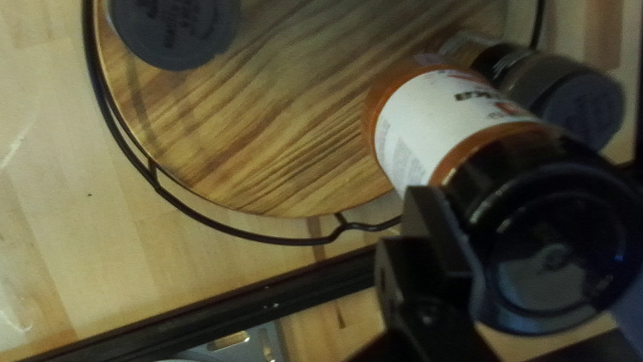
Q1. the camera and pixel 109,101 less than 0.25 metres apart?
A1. no

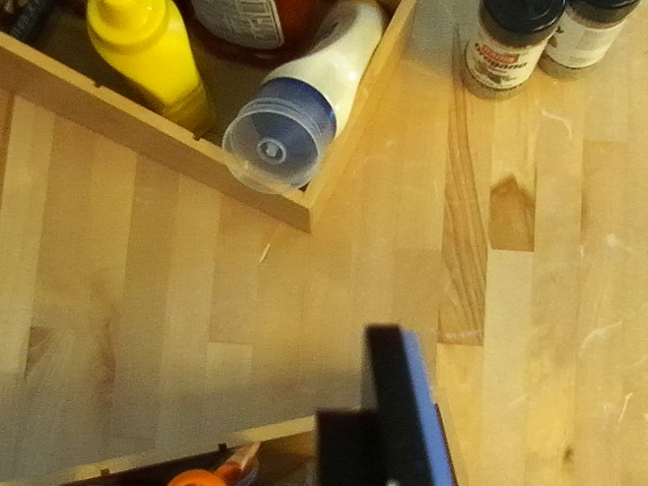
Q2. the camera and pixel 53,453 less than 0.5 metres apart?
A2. no

